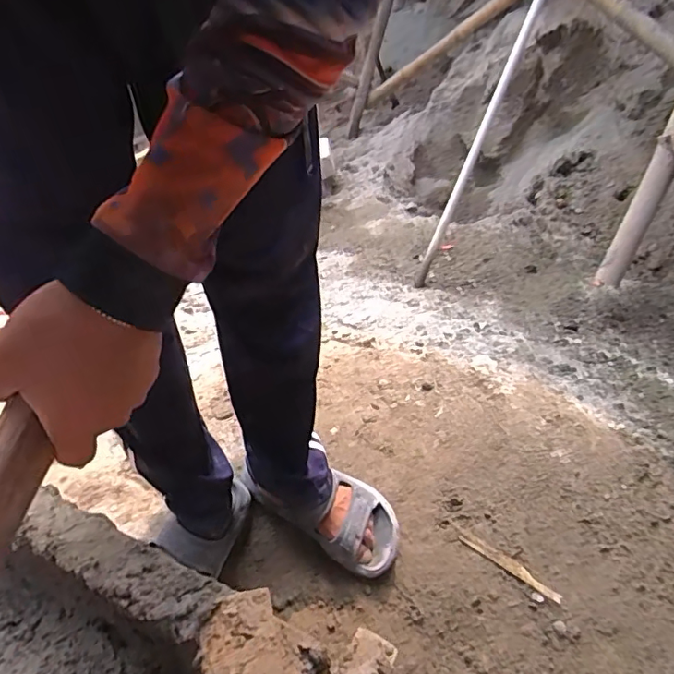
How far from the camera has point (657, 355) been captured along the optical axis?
1.299 meters

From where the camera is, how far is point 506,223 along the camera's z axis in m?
2.043

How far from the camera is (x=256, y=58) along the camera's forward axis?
0.918 feet

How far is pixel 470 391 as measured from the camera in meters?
0.990

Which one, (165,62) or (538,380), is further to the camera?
(538,380)

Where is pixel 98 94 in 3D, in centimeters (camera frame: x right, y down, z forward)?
(-19.0, -19.2, 41.2)

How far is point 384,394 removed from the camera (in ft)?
3.302

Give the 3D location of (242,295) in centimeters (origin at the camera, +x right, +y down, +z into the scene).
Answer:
(-12.2, -5.3, 67.2)

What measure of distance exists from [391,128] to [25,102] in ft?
8.081

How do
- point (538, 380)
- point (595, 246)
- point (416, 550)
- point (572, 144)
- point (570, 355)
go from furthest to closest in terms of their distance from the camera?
point (572, 144), point (595, 246), point (570, 355), point (538, 380), point (416, 550)

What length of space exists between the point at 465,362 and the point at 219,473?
1.816 ft

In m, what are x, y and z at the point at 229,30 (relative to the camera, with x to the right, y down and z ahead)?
(-0.059, -0.169, 0.286)

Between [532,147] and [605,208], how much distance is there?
0.543 metres

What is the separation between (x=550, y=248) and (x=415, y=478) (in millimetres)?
1361

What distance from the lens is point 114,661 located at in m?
0.610

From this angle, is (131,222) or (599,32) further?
(599,32)

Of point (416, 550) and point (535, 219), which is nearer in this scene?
point (416, 550)

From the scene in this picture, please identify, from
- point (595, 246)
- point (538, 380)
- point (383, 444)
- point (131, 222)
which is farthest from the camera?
point (595, 246)

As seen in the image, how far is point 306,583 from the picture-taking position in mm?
787

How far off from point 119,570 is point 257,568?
32.6 centimetres

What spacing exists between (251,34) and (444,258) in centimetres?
164.6

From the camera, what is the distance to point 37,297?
270 mm

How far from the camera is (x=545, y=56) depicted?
2237 millimetres
